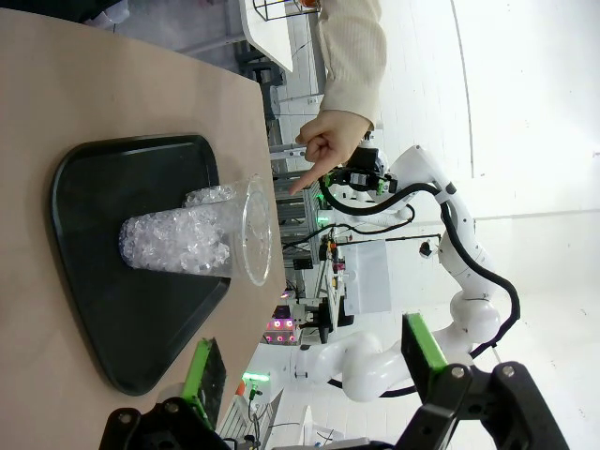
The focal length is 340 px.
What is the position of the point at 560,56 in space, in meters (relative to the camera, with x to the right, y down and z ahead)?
(3.358, -2.272, 3.034)

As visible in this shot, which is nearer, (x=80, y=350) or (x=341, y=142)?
(x=80, y=350)

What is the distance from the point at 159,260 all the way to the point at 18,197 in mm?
154

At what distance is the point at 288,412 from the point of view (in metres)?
2.863

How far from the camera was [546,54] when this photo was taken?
10.116 ft

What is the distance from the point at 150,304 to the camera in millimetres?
371

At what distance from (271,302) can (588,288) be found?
16.375ft

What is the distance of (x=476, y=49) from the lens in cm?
329.9

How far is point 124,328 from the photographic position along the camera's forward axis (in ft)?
1.044

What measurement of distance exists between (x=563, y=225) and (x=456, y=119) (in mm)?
2127

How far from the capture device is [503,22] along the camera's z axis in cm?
309.9

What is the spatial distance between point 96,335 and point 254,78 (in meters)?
3.243

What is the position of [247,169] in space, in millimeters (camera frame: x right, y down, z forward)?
(-119, -137, 727)

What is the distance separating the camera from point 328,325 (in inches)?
107.86

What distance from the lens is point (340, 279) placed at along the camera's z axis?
9.108 ft

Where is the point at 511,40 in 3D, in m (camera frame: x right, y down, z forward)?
(2.604, -2.369, 3.154)

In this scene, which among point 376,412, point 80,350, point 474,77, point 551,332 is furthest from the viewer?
point 474,77

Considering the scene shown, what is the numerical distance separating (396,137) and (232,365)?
147.10 inches

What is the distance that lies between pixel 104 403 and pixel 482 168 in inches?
170.41

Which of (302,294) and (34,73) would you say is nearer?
(34,73)

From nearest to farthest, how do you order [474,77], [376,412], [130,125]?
[130,125]
[376,412]
[474,77]

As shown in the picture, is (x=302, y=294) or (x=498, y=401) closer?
(x=498, y=401)

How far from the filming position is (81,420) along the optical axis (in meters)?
0.230
